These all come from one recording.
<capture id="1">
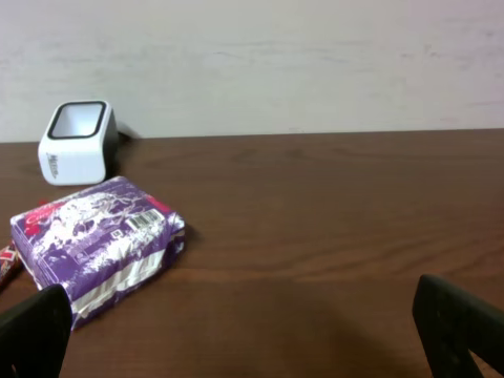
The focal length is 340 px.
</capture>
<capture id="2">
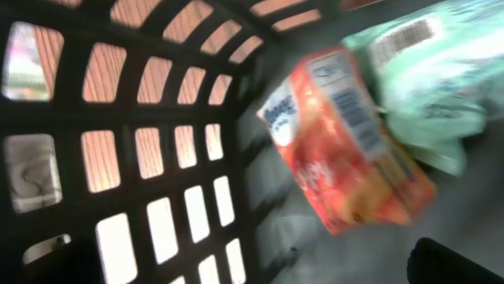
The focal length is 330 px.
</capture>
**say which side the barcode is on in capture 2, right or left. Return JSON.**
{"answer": "right"}

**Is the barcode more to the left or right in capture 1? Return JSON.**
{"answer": "left"}

